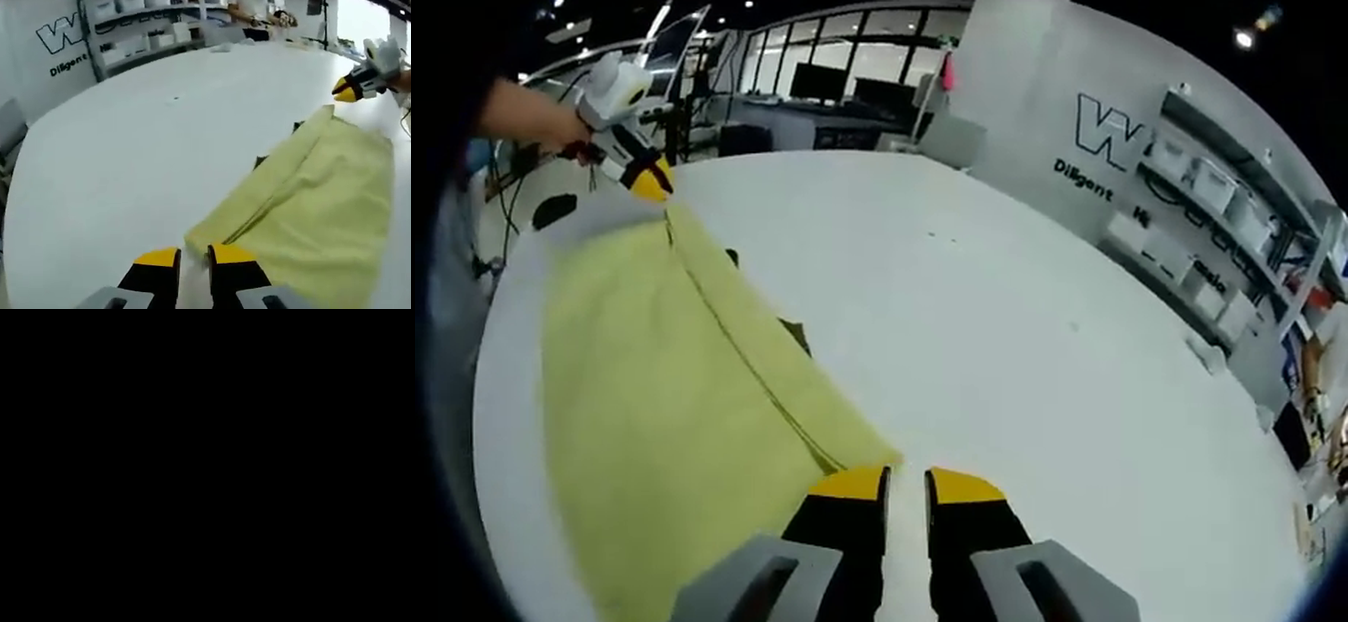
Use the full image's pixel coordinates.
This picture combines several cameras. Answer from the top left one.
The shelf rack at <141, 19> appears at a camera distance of 1.953 m.
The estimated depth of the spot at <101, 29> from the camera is 1.634 m.
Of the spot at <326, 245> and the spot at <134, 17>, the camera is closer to the spot at <326, 245>.
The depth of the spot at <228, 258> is 0.086 m.
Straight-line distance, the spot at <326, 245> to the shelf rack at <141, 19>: 2.969 m.
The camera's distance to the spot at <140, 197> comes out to 0.198 m.
